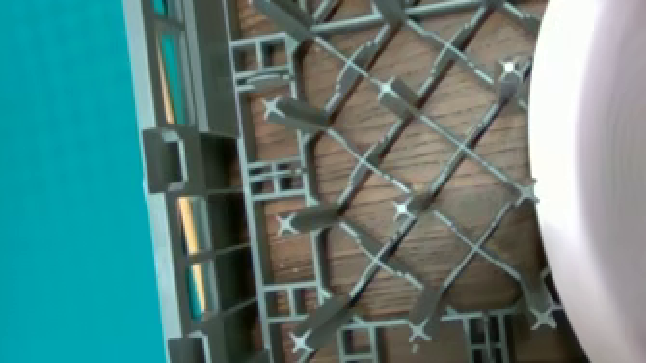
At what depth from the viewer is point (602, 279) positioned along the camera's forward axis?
0.897ft

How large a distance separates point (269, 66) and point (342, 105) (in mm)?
48

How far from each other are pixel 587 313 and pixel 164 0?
25.9cm

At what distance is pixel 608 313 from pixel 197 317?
197 millimetres

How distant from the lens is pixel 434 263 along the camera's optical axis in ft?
1.15

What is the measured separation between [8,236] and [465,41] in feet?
1.04

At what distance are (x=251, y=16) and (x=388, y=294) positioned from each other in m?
0.18

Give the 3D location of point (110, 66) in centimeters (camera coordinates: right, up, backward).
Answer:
(-13.1, 7.2, -40.4)

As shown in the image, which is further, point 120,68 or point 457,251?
point 120,68

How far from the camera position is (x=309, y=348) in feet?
1.10

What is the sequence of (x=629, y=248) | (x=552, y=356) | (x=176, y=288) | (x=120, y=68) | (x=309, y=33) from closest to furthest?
1. (x=629, y=248)
2. (x=176, y=288)
3. (x=552, y=356)
4. (x=309, y=33)
5. (x=120, y=68)

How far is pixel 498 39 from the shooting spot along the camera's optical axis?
0.34 m

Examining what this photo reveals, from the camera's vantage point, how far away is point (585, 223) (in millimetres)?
282

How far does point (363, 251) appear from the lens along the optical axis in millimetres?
360

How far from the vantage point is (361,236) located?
1.166 ft

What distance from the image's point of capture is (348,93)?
36.1 cm

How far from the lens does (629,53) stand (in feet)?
0.78

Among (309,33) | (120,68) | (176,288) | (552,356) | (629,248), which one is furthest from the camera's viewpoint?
(120,68)

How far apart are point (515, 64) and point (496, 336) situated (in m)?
0.15

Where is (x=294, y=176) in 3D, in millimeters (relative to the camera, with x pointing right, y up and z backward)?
(-16, 3, -364)

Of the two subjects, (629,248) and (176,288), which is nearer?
(629,248)

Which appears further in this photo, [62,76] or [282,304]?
[62,76]

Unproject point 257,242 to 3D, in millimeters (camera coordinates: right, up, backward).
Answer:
(-37, -35, -366)
